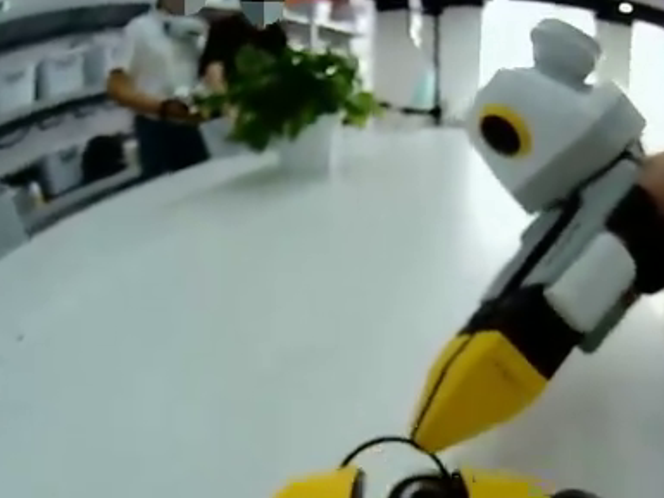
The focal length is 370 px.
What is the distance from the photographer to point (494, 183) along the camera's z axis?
0.650 m

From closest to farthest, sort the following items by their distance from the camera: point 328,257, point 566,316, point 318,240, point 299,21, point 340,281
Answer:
1. point 566,316
2. point 340,281
3. point 328,257
4. point 318,240
5. point 299,21

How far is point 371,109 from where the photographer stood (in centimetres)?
76.3

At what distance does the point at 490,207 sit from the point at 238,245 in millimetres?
360

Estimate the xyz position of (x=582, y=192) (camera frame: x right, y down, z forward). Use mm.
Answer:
(109, -29, 135)

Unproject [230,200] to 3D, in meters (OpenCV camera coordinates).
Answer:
(-0.189, -0.091, 0.660)

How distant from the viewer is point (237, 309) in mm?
307

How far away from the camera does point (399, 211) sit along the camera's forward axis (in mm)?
511

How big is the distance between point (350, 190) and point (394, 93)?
477.2cm

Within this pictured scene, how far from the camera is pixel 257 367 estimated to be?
234mm

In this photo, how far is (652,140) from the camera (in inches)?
131.34

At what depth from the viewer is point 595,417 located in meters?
0.153

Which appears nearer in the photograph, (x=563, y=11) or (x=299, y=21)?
(x=299, y=21)

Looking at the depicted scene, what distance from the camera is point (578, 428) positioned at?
15.1cm

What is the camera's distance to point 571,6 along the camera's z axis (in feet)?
11.007

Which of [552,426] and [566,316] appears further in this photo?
[552,426]

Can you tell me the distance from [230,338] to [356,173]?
567 mm

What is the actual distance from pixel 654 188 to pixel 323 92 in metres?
0.656

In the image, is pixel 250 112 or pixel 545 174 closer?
pixel 545 174

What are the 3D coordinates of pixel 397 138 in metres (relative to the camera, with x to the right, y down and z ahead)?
(0.239, -0.433, 1.369)

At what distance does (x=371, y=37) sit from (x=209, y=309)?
5074 mm

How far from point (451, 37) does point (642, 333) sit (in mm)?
5386

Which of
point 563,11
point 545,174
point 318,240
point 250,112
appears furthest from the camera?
point 563,11
